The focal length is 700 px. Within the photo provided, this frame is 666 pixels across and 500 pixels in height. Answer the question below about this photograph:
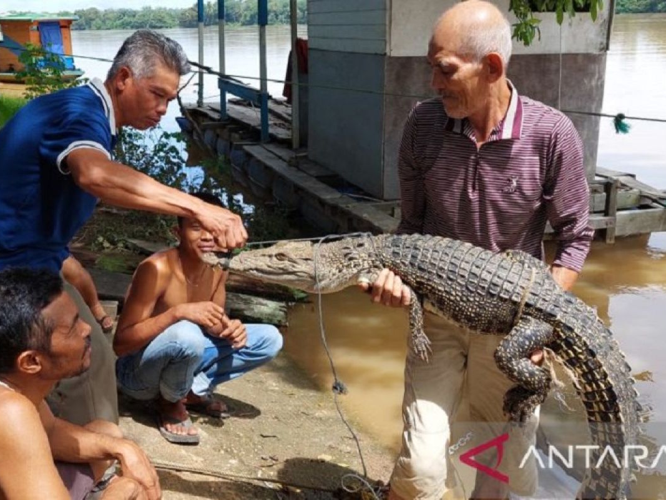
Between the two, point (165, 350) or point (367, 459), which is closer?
point (165, 350)

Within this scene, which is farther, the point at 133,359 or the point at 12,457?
the point at 133,359

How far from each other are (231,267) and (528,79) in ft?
17.7

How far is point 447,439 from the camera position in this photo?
271 centimetres

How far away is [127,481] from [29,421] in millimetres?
481

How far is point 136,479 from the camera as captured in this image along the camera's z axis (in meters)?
2.26

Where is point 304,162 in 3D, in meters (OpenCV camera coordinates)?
(-0.39, -1.18, 9.44)

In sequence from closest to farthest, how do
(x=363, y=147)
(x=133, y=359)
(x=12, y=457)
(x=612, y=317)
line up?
(x=12, y=457) → (x=133, y=359) → (x=612, y=317) → (x=363, y=147)

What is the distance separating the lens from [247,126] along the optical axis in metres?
12.1

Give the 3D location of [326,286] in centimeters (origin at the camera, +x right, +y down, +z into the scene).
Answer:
(-3, 16, 301)

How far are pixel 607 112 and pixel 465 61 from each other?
13185mm

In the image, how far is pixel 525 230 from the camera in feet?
9.05

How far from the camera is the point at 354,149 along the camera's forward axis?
26.4ft

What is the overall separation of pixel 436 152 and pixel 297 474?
6.04 feet

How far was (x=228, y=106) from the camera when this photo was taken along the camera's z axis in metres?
13.7

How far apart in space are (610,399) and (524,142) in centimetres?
100

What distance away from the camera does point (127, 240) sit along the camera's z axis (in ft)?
21.8

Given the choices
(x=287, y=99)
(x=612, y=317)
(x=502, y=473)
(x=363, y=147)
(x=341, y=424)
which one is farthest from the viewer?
(x=287, y=99)

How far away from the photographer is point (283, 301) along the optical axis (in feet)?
20.4

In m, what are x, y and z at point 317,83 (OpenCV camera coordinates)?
(-0.20, -2.13, 8.99)

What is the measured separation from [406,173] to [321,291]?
0.62m

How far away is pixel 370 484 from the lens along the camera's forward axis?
3.56 metres
